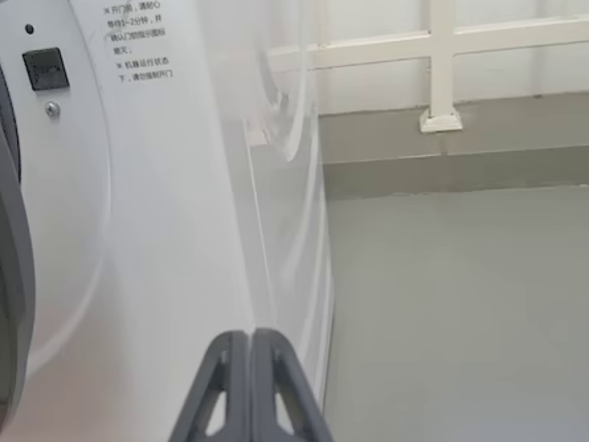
What's nearer the camera in this picture, the white railing near (441, 19) or the spot at pixel (279, 242)?
=> The spot at pixel (279, 242) is nearer the lens.
If I'm looking through this camera, how far away is the spot at pixel (573, 89) (cm)?
=> About 116.6 cm from the camera.
Straight-line distance, the white railing near (441, 19) to the spot at pixel (264, 89) (cm)?
=> Just about 67.3 cm.
Range to the spot at pixel (523, 77) (cm)?
=> 116.0 cm, roughly.
Report the depth value at the spot at pixel (450, 274). (Unit: cm)
=> 88.9 cm from the camera.
Can you tell how far the spot at pixel (264, 89) is from the camera (cm)?
=> Roughly 43.1 cm from the viewpoint.
